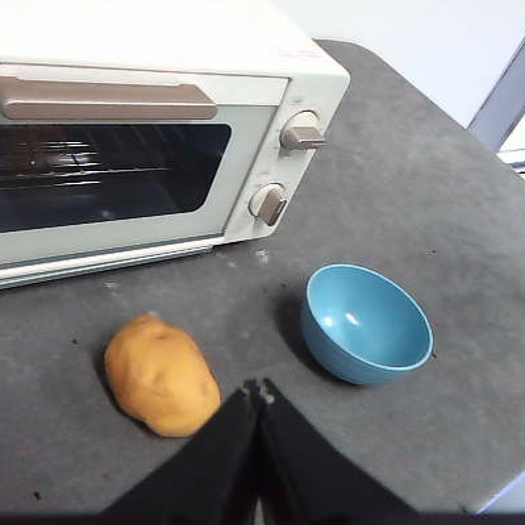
**Question:** Please estimate how far the potato @ 162,374 lies ahead of the gripper tips along its pointing axis.
**Answer:** 24.4 centimeters

**Question:** How far ahead of your fingertips is the bowl @ 366,324, counting only the way the gripper faces?
**Answer:** 40.5 centimeters

**Question:** Test item: indicate whether the potato @ 162,374 is located left or right of the gripper.
**Answer:** left

**Question:** left or right of the gripper, the bowl @ 366,324?
**Answer:** right

